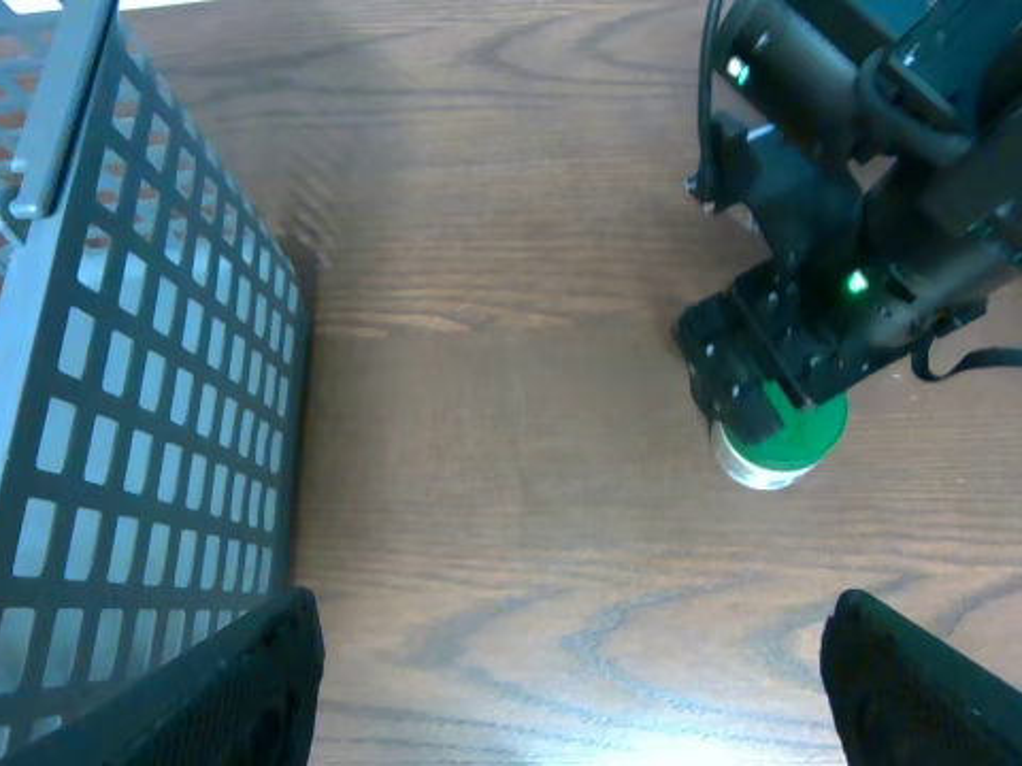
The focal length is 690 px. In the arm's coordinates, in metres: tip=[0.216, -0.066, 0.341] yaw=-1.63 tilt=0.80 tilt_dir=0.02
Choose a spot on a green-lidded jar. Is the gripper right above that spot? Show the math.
Green-lidded jar: at (767, 464)
Where the gripper would land: (610, 631)
Gap right in the picture ≈ 0.088 m
Gap up in the picture ≈ 0.086 m
Picture right, in the arm's axes = (cos(yaw), sin(yaw)) = (cos(-1.63), sin(-1.63)) = (-0.059, -0.998)
Picture up, in the arm's axes = (-sin(yaw), cos(yaw)) = (0.998, -0.059)
Move = gap right × picture right + gap up × picture up = 0.088 × (-0.059, -0.998) + 0.086 × (0.998, -0.059) = (0.081, -0.093) m
Target = tip + move = (0.216, -0.066) + (0.081, -0.093) = (0.297, -0.159) m
Distance to move = √(0.081² + (-0.093)²) = 0.123 m
Lined up (within 0.02 m)? 0.123 ≥ 0.02, so no
